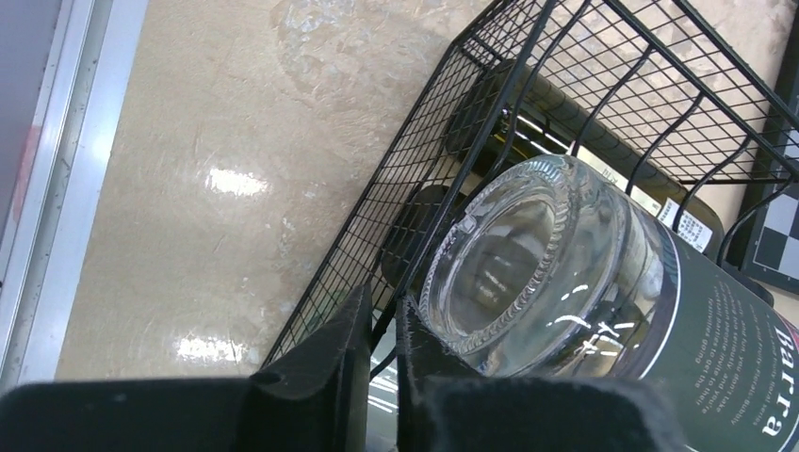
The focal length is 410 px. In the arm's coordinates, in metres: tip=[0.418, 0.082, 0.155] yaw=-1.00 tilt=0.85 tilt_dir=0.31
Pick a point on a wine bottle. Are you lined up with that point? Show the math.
Wine bottle: pixel (550, 121)
Spot straight below the gripper: (335, 259)
Error right in the image ≈ 0.122 m
Error up in the image ≈ 0.088 m
Image right, in the arm's axes = (cos(yaw), sin(yaw)) = (cos(-1.00), sin(-1.00)) = (0.540, -0.841)
Image up, in the arm's axes = (-sin(yaw), cos(yaw)) = (0.841, 0.540)
Move = error right × image right + error up × image up = 0.122 × (0.540, -0.841) + 0.088 × (0.841, 0.540) = (0.140, -0.055) m
Goal = tip + move = (0.418, 0.082) + (0.140, -0.055) = (0.558, 0.027) m
Length of the move = √(0.140² + (-0.055)²) = 0.150 m
Lined up (within 0.02 m)? 0.150 ≥ 0.02, so no
